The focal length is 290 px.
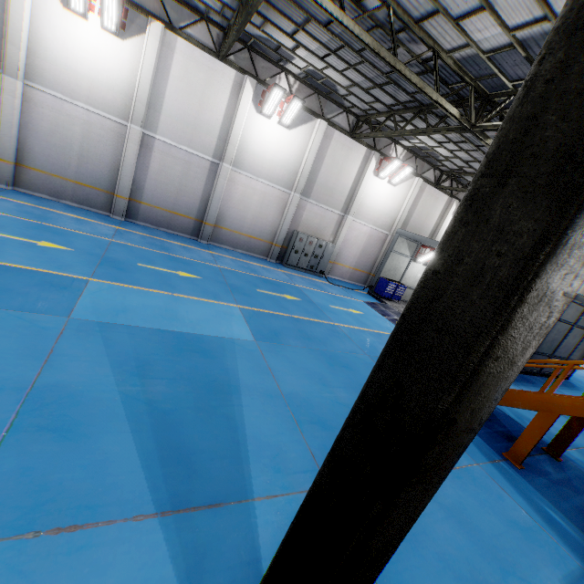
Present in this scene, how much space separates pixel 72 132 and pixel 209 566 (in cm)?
1525

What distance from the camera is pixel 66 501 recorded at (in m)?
3.01

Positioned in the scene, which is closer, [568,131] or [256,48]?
[568,131]

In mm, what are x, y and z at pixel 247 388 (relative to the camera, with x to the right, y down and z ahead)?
(-873, 1900, 5762)

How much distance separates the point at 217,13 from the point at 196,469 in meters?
15.3

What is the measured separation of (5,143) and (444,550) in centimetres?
1753

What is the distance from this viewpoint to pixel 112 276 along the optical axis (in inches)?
318

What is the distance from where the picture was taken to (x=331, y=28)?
9.65m

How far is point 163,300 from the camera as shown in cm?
785

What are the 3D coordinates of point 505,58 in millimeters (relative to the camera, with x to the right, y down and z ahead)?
(5848, -6372, 7980)

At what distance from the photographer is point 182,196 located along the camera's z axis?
1439 cm

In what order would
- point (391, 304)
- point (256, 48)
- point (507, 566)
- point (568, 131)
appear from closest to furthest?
point (568, 131), point (507, 566), point (256, 48), point (391, 304)

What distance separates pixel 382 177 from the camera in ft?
59.1

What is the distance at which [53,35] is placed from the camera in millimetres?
10648

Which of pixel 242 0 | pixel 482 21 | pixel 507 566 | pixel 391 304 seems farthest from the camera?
pixel 391 304

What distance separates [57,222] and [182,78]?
793 cm

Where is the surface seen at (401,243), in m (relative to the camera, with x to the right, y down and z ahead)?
(6.86, -3.07, 18.36)

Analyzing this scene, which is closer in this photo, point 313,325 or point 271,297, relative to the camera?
point 313,325

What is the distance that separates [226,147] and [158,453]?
13.7 meters

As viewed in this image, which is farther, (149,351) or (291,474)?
(149,351)

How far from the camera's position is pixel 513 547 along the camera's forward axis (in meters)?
4.56

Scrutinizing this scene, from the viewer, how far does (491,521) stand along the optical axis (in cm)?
490

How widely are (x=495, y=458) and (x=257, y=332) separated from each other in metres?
6.43
